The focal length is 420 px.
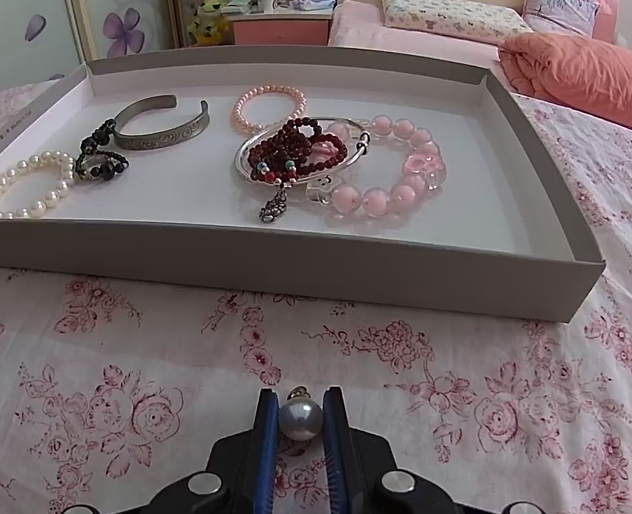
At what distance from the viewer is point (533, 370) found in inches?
5.29

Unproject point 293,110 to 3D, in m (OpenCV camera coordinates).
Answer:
(-0.014, -0.096, 0.262)

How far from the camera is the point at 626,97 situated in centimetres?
80.8

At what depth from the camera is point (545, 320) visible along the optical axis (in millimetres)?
147

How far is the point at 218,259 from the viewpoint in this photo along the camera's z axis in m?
0.14

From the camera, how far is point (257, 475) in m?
0.08

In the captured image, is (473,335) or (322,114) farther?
(322,114)

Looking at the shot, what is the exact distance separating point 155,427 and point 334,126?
6.95 inches

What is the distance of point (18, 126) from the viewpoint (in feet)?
0.74

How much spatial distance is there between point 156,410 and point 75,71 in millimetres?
294

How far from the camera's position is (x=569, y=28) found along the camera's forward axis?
4.993 ft

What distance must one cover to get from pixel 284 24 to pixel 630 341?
1882mm

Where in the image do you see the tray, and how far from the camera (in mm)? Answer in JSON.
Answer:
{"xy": [234, 260], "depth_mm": 141}

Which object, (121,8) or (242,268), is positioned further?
(121,8)

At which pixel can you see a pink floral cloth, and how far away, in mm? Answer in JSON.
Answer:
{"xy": [505, 402], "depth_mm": 125}

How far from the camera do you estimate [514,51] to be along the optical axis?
1.15 m

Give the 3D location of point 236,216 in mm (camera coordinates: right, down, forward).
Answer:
(-36, -19, 188)

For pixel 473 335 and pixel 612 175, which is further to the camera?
pixel 612 175

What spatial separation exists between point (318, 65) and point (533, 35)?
1126 mm
